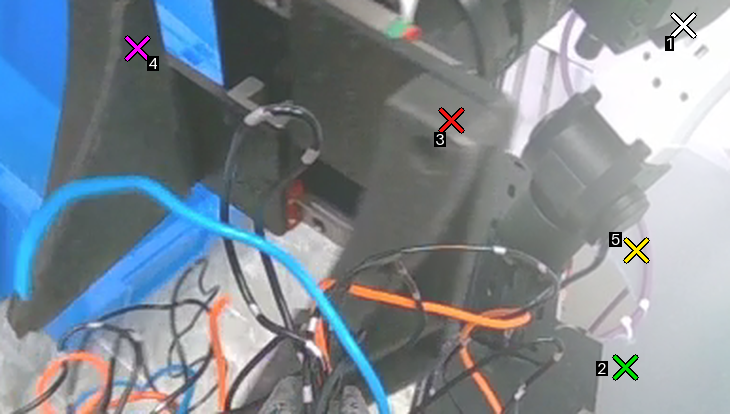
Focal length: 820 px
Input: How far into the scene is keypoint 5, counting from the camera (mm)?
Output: 703 mm
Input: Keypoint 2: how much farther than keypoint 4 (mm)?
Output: 383 mm
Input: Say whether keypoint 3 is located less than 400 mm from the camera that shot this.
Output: yes
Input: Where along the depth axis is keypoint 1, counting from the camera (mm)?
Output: 305 mm
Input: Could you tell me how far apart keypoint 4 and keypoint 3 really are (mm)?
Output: 98 mm
